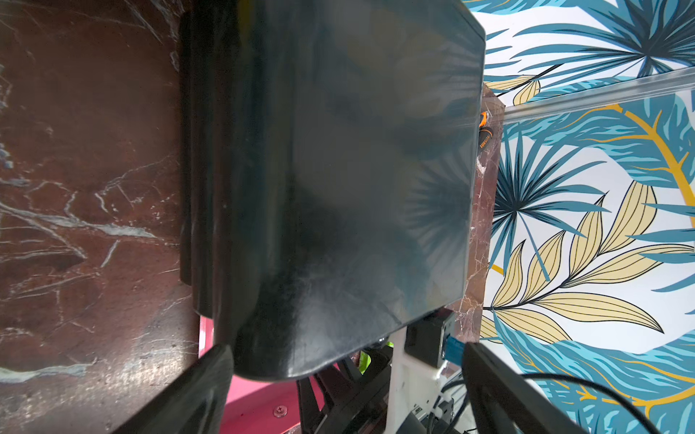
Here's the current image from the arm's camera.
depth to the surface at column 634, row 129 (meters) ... 0.57
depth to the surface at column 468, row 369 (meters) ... 0.09
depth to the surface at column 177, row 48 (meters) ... 0.21
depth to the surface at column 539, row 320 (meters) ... 0.68
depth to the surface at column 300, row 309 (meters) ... 0.11
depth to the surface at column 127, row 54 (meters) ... 0.19
